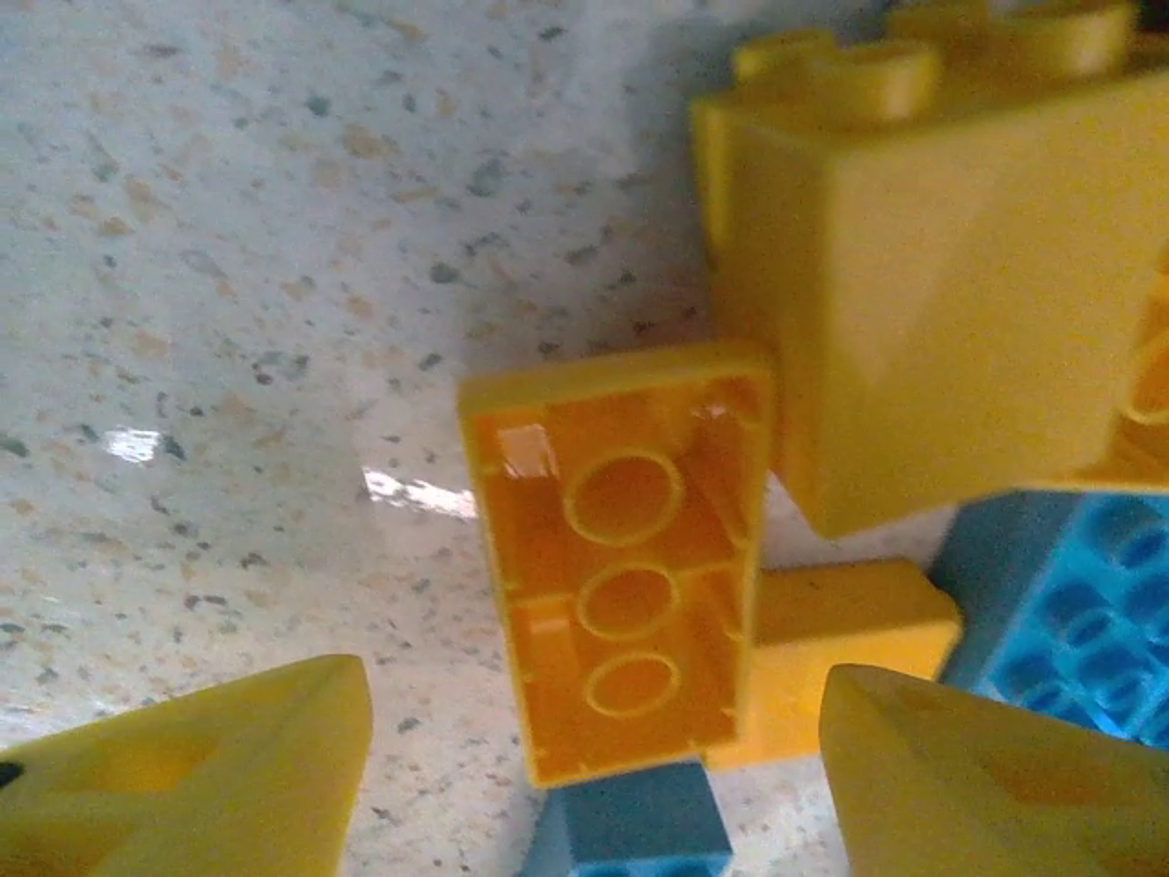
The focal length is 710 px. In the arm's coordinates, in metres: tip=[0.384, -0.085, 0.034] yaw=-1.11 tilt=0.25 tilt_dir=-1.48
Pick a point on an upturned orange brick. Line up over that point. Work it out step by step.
Upturned orange brick: at (620, 547)
Where the gripper would land: (592, 693)
Error right in the image: about 0.004 m
Error up in the image: about 0.025 m
Image right, in the arm's axes = (cos(yaw), sin(yaw)) = (cos(-1.11), sin(-1.11)) = (0.445, -0.896)
Image up, in the arm's axes = (-sin(yaw), cos(yaw)) = (0.896, 0.445)
Move = error right * image right + error up * image up = 0.004 * (0.445, -0.896) + 0.025 * (0.896, 0.445) = (0.024, 0.008) m
Target = tip + move = (0.384, -0.085) + (0.024, 0.008) = (0.408, -0.077) m
Length of the move = sqrt(0.024^2 + 0.008^2) = 0.025 m
Lined up before the move (within 0.02 m)? 0.025 >= 0.02, so no
